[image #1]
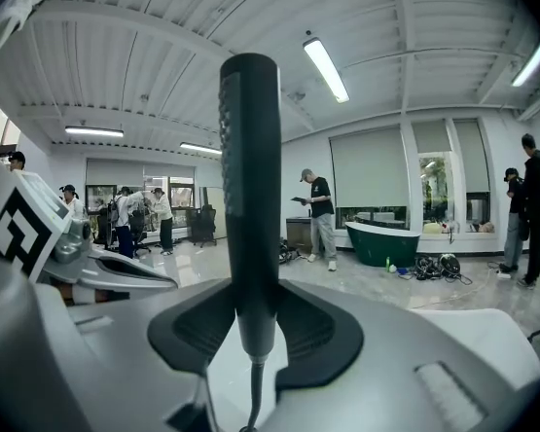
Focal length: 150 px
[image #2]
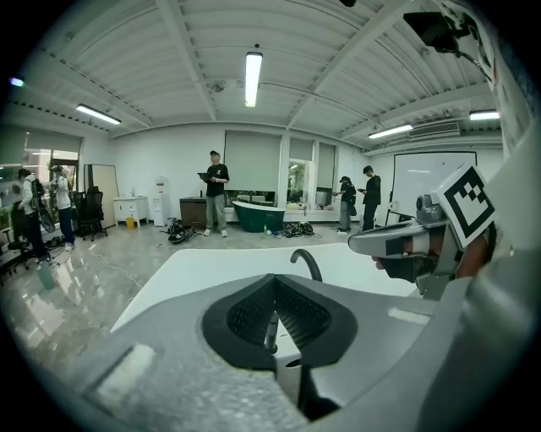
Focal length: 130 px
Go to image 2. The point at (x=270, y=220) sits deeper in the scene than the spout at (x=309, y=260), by 8 ft.
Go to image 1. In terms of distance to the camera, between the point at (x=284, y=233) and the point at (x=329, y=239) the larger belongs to the point at (x=284, y=233).
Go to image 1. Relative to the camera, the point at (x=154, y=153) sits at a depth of 11 ft.
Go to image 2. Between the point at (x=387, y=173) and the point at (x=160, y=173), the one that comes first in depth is the point at (x=160, y=173).
